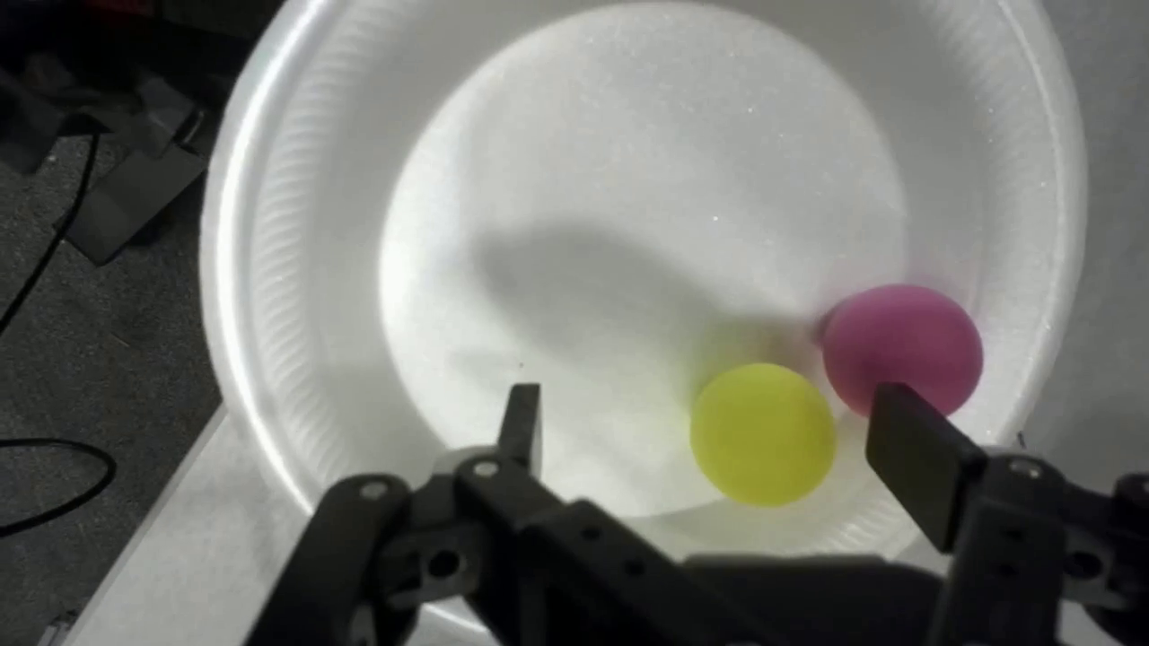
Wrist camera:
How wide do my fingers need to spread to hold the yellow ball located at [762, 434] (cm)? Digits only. 4.0
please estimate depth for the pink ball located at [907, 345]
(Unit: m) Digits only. 0.177
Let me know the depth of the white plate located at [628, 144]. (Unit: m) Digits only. 0.177
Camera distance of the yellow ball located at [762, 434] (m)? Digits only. 0.181
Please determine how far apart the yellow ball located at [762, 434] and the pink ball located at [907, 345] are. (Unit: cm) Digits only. 4.5
